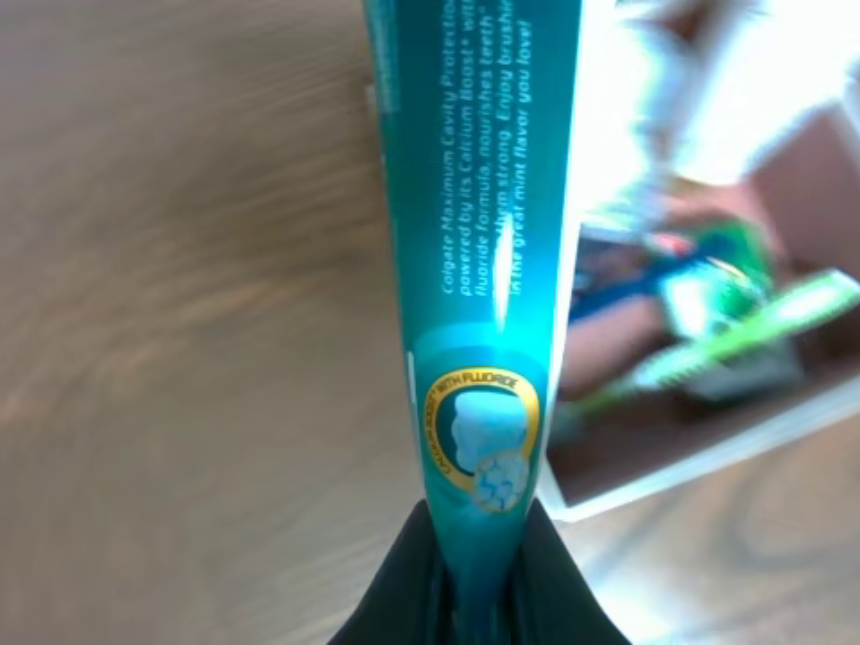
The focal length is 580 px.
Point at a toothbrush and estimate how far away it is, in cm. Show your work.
Location: (828, 294)
Endpoints: (581, 416), (856, 281)
Size in the image = √((856 - 581)² + (416 - 281)²) = 306 px
Actual size ≈ 14.9 cm
Depth = focal length × actual size / size in the image = 580 × 14.9 / 306 = 28.2 cm
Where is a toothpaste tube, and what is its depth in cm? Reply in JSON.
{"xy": [482, 339], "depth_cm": 6.2}
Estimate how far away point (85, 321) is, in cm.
30.7
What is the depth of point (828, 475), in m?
0.312
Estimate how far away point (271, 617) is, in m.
0.286
